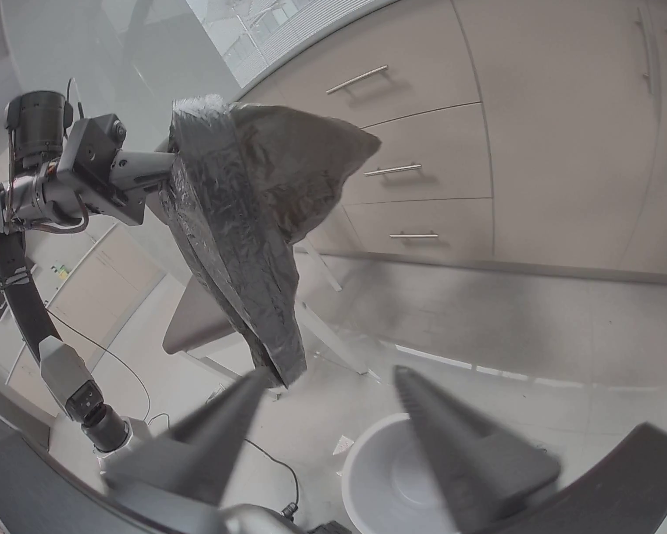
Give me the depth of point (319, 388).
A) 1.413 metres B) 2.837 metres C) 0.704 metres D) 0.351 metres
C) 0.704 metres

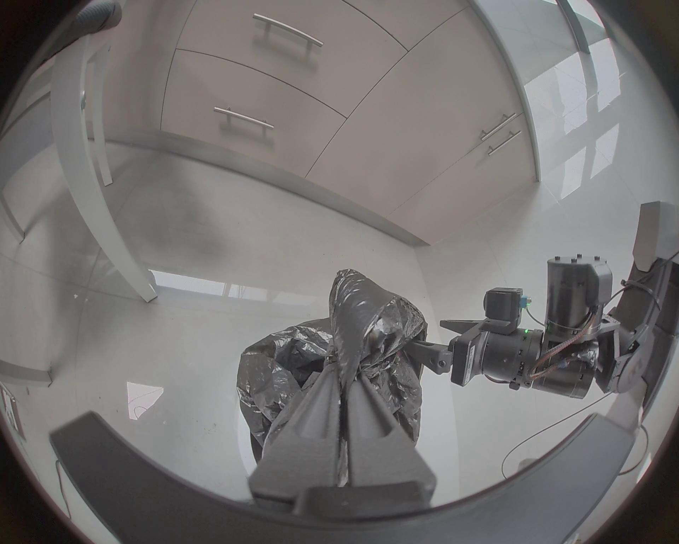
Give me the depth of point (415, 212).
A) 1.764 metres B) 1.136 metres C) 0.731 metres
C) 0.731 metres

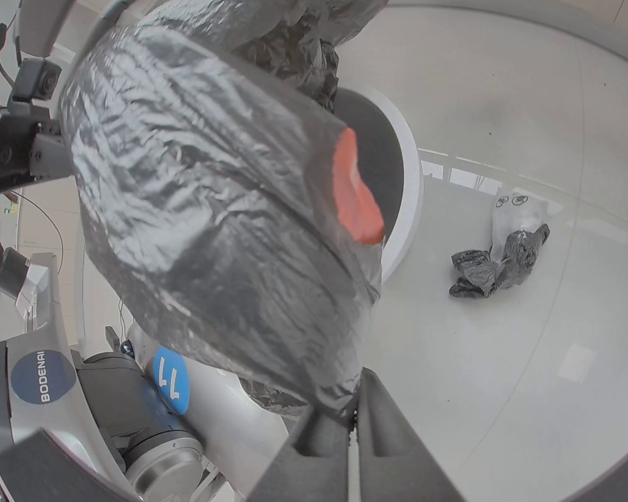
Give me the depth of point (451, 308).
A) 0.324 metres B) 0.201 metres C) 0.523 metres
A) 0.324 metres

